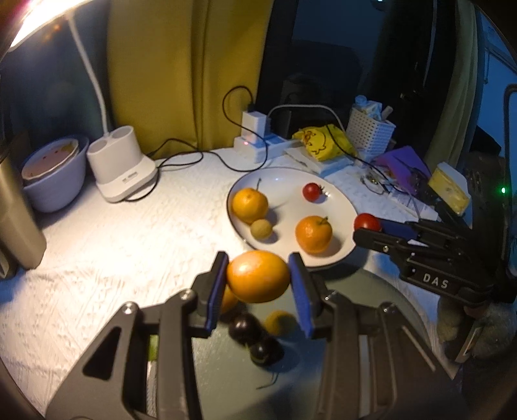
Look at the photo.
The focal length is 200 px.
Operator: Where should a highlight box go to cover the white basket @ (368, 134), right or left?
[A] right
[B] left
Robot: A
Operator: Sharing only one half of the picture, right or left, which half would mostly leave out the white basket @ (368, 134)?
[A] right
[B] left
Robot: B
